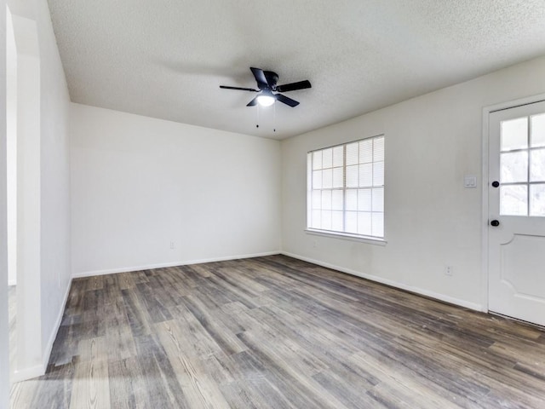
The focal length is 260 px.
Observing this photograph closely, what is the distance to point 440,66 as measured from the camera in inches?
107

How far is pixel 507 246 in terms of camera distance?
2734 millimetres

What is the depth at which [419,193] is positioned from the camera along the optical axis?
11.4ft

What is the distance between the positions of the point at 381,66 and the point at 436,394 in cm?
286

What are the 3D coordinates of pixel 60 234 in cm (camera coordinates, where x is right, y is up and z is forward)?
(-219, -31, 270)

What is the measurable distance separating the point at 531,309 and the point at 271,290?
108 inches

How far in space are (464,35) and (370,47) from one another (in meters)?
0.76

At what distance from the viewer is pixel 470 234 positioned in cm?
299

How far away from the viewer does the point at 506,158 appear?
108 inches

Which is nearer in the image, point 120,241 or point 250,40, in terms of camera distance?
point 250,40

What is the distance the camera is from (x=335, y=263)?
4648 millimetres

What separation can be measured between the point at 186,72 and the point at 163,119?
75.7 inches

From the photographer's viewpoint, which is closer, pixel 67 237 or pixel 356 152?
pixel 67 237

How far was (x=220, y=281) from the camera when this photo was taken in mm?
3883

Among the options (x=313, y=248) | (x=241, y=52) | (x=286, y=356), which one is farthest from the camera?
(x=313, y=248)

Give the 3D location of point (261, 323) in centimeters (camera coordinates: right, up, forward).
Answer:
(-11, -117, 257)

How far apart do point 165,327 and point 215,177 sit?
10.6 ft

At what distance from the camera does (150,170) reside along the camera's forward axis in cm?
455

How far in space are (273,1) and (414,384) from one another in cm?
282

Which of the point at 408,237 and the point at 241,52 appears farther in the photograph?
the point at 408,237

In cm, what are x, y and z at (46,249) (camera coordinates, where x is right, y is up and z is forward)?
(-172, -34, 200)

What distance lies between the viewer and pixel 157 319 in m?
2.65

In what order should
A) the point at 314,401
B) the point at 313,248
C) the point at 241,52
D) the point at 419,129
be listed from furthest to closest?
1. the point at 313,248
2. the point at 419,129
3. the point at 241,52
4. the point at 314,401
